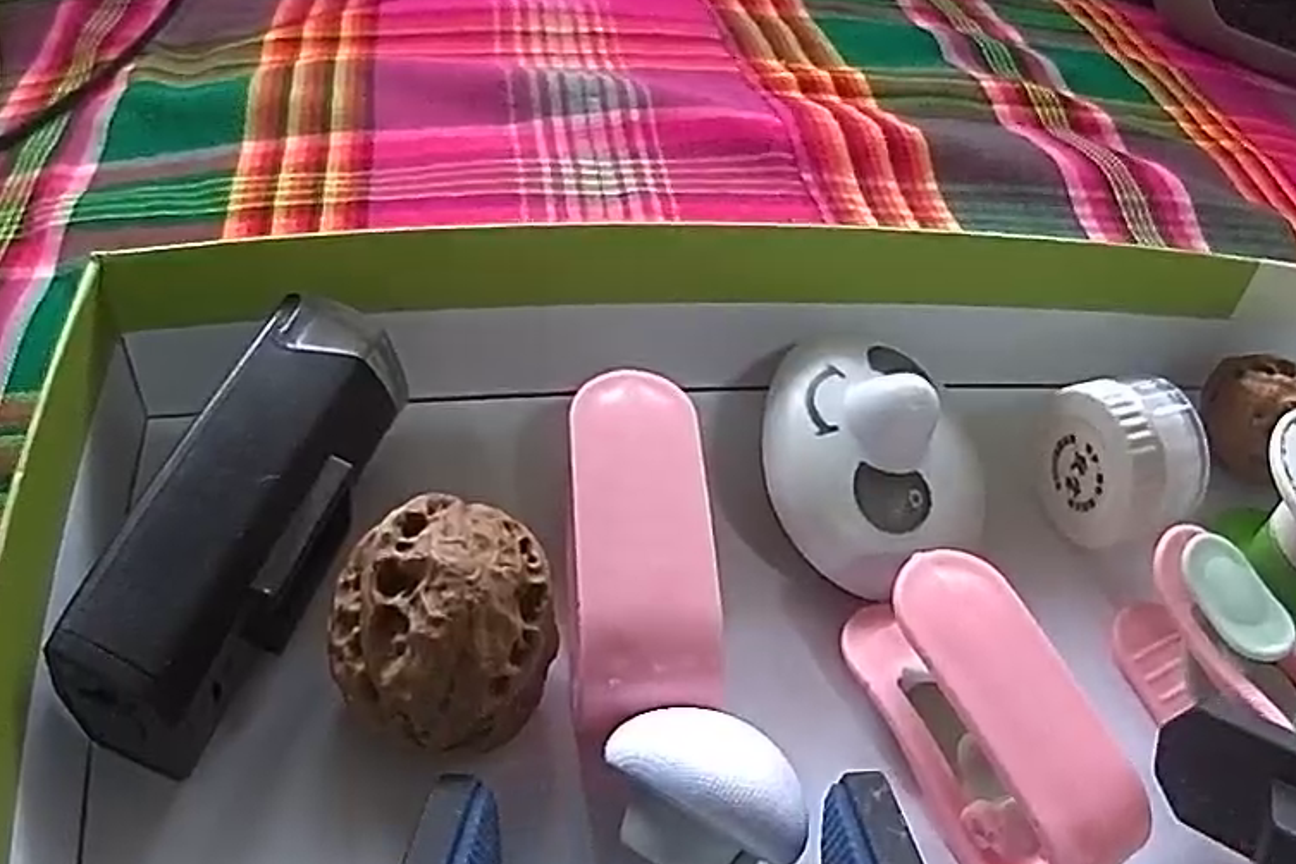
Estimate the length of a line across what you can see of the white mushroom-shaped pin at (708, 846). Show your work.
True span ≈ 2.0 cm
Edges: (619, 828), (791, 863)
Apparent span = √((791 − 619)² + (863 − 828)²) = 176 px
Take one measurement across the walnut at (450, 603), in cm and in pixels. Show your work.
True span ≈ 3.0 cm
Edges: (404, 739), (485, 505)
Apparent span = √((485 − 404)² + (739 − 505)²) = 248 px
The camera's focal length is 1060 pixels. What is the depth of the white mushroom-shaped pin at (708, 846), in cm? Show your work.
Distance from the camera = focal length × true span / apparent span = 1060 × 2.0 / 176 = 12.0 cm
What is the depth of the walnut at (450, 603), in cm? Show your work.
Distance from the camera = focal length × true span / apparent span = 1060 × 3.0 / 248 = 12.8 cm
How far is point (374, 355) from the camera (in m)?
0.14
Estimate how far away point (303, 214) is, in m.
0.20
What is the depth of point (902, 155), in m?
0.23
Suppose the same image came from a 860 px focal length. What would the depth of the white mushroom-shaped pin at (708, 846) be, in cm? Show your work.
Distance from the camera = focal length × true span / apparent span = 860 × 2.0 / 176 = 9.8 cm
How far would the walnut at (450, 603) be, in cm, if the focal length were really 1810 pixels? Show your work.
Distance from the camera = focal length × true span / apparent span = 1810 × 3.0 / 248 = 21.9 cm
